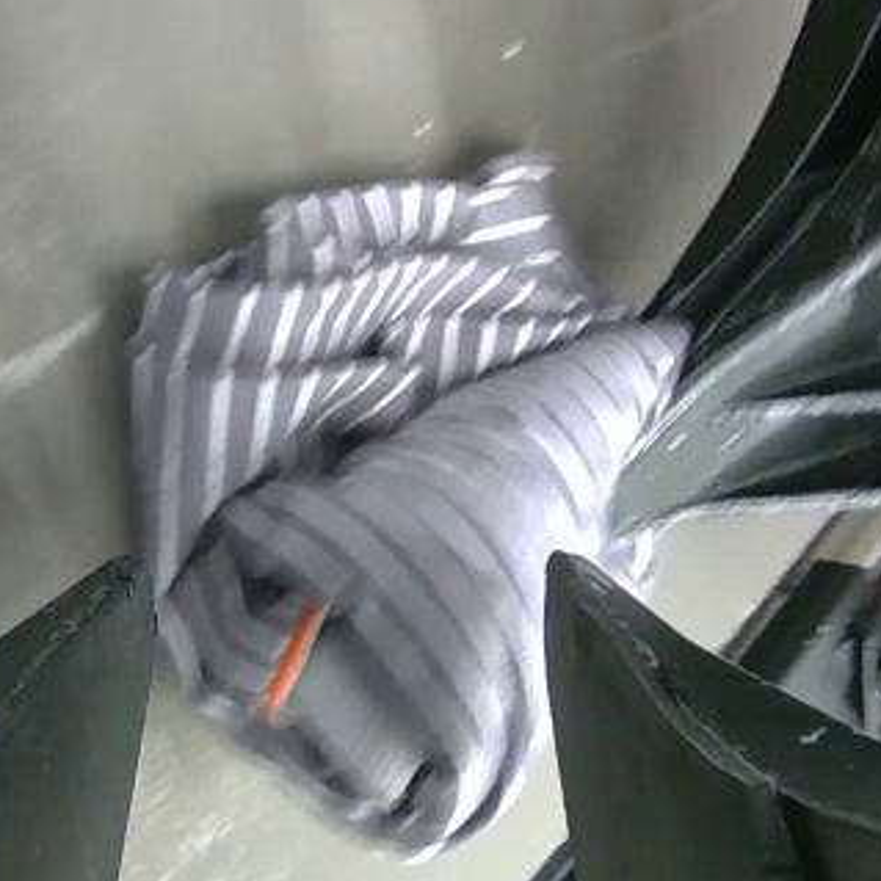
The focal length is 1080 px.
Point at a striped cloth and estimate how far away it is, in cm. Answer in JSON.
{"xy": [363, 495], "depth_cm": 16.0}
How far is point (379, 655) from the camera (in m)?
0.154
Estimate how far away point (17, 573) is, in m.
0.153
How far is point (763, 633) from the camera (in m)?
0.368
